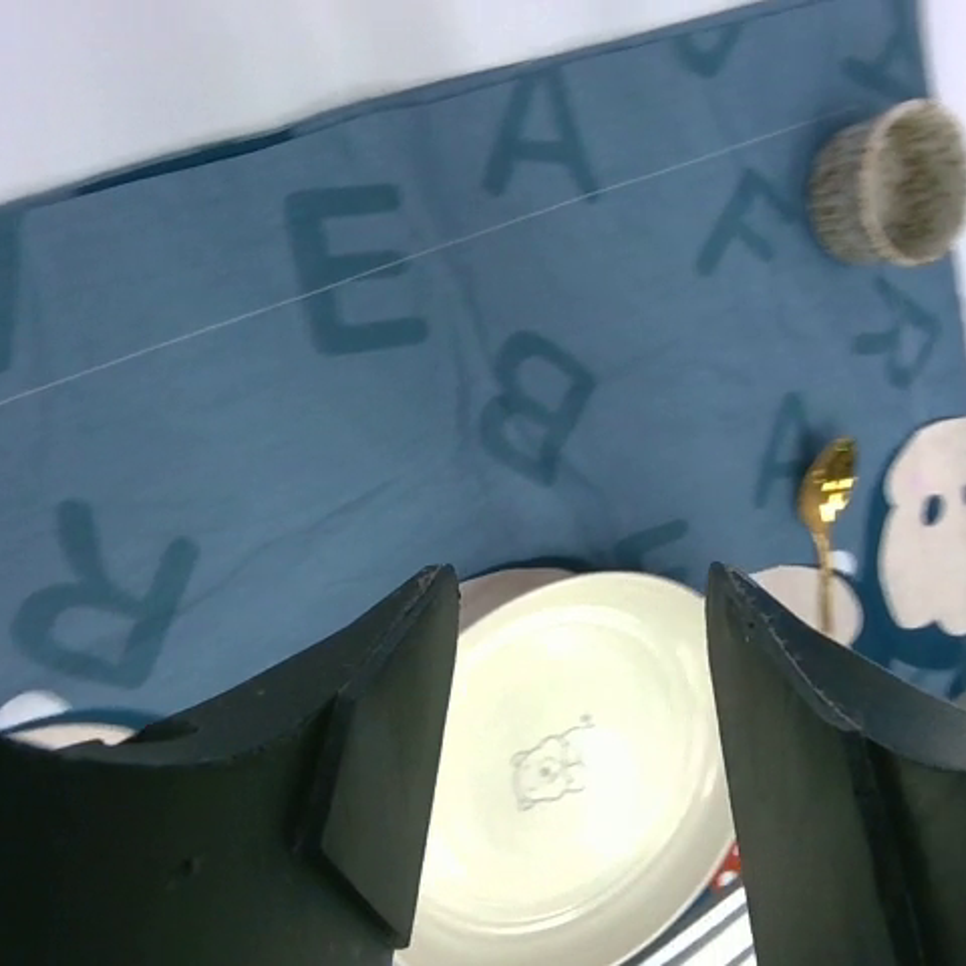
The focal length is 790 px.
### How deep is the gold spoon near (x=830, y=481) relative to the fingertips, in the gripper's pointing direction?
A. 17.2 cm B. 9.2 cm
A

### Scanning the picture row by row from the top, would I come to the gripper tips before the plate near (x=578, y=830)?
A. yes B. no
A

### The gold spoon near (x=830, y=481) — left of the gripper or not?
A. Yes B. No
B

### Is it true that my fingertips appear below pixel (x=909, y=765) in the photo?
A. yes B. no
B

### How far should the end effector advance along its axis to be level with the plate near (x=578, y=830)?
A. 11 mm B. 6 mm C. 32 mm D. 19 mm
C

